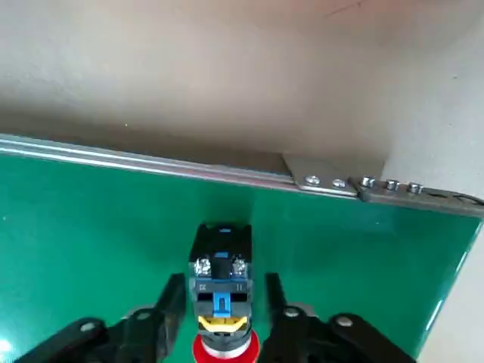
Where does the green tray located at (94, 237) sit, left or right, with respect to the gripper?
Left.

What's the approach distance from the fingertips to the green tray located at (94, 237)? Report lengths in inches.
0.5 inches.

